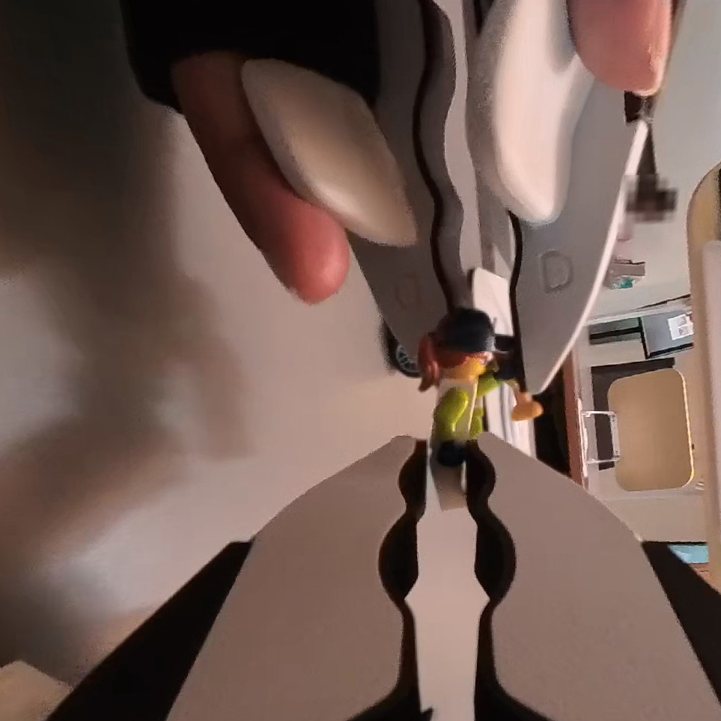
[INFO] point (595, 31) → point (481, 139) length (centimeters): 2.6
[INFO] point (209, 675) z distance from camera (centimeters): 7.0
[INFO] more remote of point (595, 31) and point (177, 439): point (177, 439)
